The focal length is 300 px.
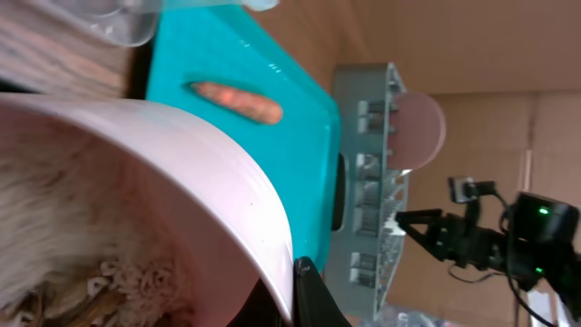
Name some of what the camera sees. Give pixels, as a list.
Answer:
- bowl (64, 291)

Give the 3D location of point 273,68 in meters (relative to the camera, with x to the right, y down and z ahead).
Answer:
(-0.021, -0.114, 0.352)

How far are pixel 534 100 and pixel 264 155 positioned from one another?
3.273ft

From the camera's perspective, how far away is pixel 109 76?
18.2cm

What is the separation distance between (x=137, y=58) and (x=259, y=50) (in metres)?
0.15

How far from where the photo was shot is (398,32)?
0.72 meters

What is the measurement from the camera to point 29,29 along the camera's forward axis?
14.5 cm

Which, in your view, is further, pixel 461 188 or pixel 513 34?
pixel 513 34

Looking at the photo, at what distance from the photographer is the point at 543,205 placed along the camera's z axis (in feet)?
1.34

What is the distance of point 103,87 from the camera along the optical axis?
179mm

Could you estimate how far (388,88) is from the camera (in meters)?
0.53

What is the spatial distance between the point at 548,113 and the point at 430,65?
0.41 meters

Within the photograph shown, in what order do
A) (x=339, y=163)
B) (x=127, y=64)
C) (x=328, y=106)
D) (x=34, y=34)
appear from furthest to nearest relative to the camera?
(x=339, y=163)
(x=328, y=106)
(x=127, y=64)
(x=34, y=34)

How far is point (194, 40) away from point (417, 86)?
0.92 metres

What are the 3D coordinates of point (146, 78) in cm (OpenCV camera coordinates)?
(-10.1, -6.0, 20.5)

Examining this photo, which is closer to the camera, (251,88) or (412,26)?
(251,88)

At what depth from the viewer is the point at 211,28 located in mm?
255

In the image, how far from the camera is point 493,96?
0.96 meters
